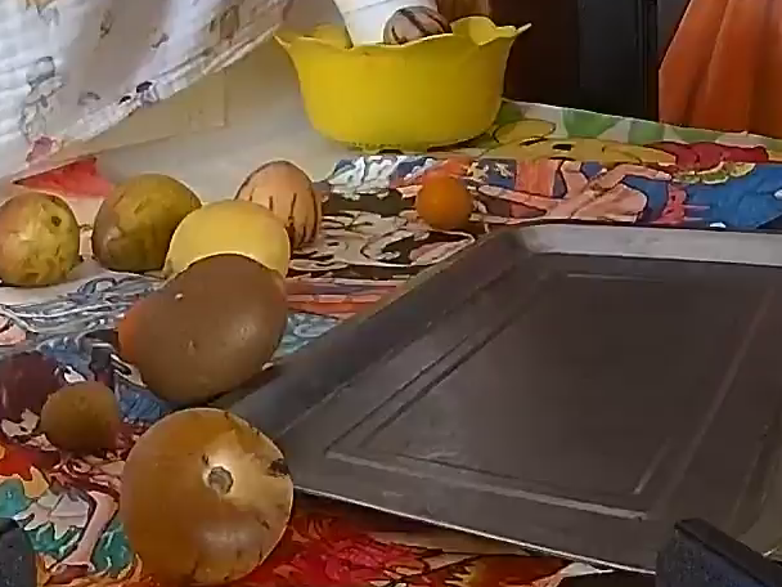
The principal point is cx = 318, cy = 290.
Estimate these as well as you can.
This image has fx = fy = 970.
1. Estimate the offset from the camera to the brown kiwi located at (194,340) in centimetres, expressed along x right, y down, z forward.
(-5.4, 1.6, 35.0)
